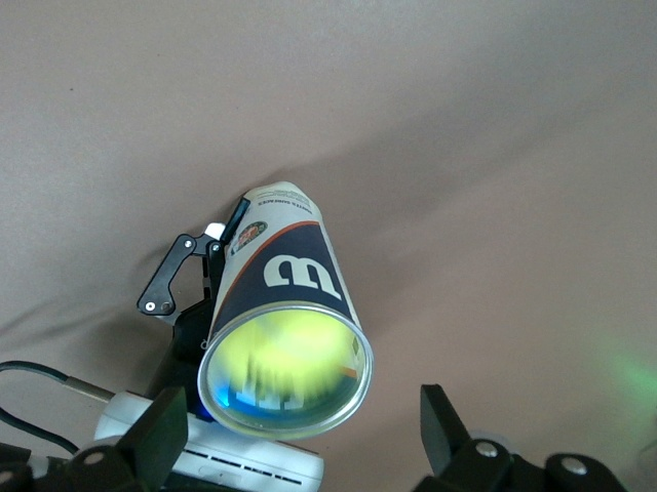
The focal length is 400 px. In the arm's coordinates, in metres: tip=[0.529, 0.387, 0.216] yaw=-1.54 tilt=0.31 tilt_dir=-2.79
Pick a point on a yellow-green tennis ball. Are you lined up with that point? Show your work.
Yellow-green tennis ball: pixel (282, 364)
Where the gripper would land: (302, 367)
Offset right in the image ≈ -0.009 m
Offset up in the image ≈ 0.002 m
Image right, in the arm's axes = (cos(yaw), sin(yaw)) = (cos(-1.54), sin(-1.54)) = (0.031, -1.000)
Image up, in the arm's axes = (-sin(yaw), cos(yaw)) = (1.000, 0.031)
Move = offset right × image right + offset up × image up = -0.009 × (0.031, -1.000) + 0.002 × (1.000, 0.031) = (0.002, 0.009) m
Goal = tip + move = (0.529, 0.387) + (0.002, 0.009) = (0.531, 0.396) m
Length of the move = √(0.002² + 0.009²) = 0.009 m
Lined up (within 0.02 m)? 0.009 < 0.02, so yes
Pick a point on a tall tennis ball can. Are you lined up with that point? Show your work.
Tall tennis ball can: pixel (287, 272)
Where the gripper would land: (302, 367)
Offset right in the image ≈ -0.004 m
Offset up in the image ≈ 0.037 m
Image right, in the arm's axes = (cos(yaw), sin(yaw)) = (cos(-1.54), sin(-1.54)) = (0.031, -1.000)
Image up, in the arm's axes = (-sin(yaw), cos(yaw)) = (1.000, 0.031)
Move = offset right × image right + offset up × image up = -0.004 × (0.031, -1.000) + 0.037 × (1.000, 0.031) = (0.037, 0.005) m
Goal = tip + move = (0.529, 0.387) + (0.037, 0.005) = (0.566, 0.392) m
Length of the move = √(0.037² + 0.005²) = 0.037 m
Lined up (within 0.02 m)? 0.037 ≥ 0.02, so no
